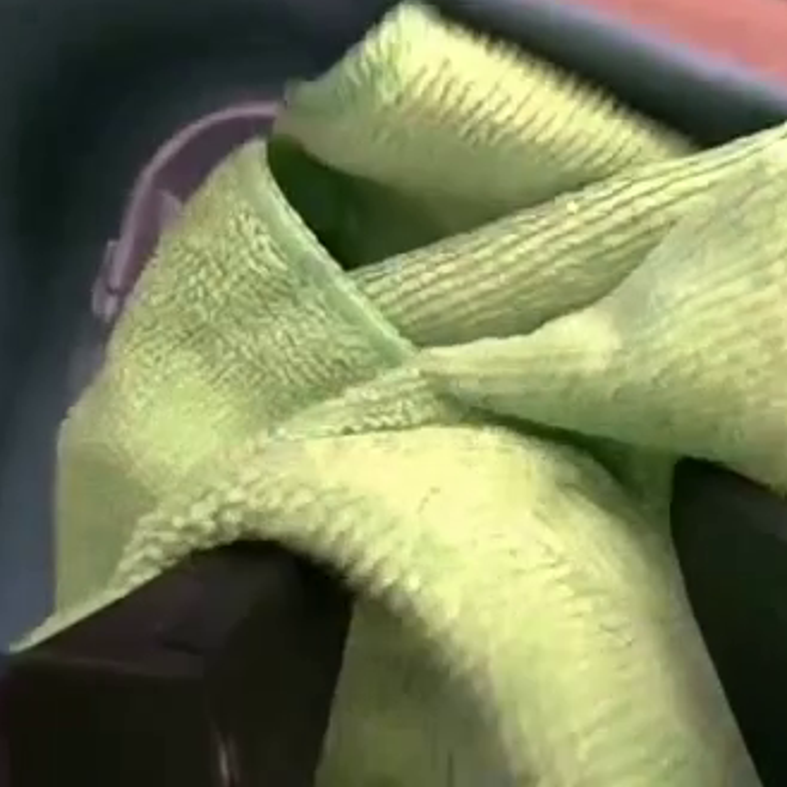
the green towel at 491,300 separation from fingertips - 29 millimetres
